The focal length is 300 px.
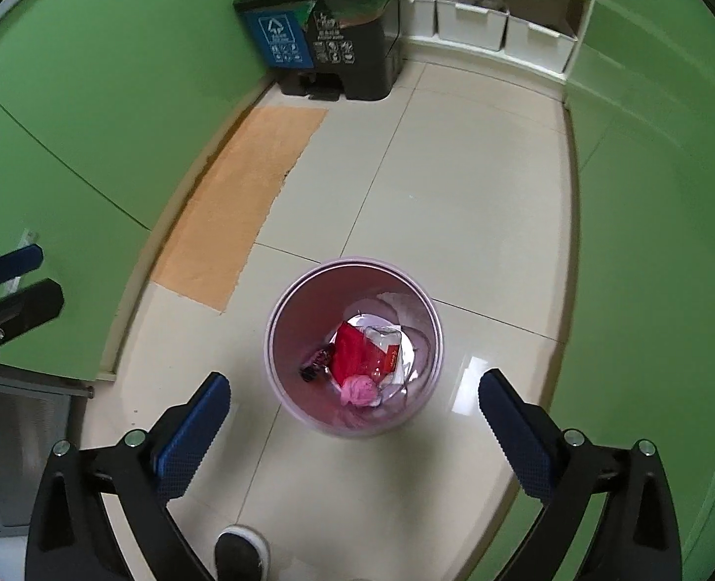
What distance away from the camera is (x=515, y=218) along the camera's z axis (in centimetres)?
57.6

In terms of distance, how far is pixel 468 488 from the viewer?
43.8 centimetres

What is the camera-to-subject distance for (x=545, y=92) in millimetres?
667

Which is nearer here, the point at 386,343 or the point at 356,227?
the point at 386,343

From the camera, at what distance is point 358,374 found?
0.481m

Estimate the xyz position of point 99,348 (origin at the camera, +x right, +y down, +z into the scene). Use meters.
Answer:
(-0.634, 0.143, 0.541)

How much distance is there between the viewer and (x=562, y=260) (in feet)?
1.757

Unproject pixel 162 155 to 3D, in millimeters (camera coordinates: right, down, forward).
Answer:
(-464, -323, 564)

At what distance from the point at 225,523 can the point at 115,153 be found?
81.5 centimetres

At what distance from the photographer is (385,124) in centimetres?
69.6

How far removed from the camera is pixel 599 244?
15.45 inches

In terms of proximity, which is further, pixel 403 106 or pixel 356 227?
pixel 403 106

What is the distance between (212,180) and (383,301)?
0.591 metres

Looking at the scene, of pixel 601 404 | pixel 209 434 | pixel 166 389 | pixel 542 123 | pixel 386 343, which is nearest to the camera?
pixel 209 434

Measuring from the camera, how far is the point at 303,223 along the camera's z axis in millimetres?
636

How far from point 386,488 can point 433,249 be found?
0.461m

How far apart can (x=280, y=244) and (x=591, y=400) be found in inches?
24.82

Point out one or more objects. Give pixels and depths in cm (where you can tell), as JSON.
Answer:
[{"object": "round pink waste bin", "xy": [279, 361], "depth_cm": 36.7}, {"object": "red wrapper", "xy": [349, 348], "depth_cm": 49.4}, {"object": "crumpled pink paper wad", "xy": [359, 390], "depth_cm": 46.6}, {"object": "clear plastic bottle", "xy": [384, 337]}]
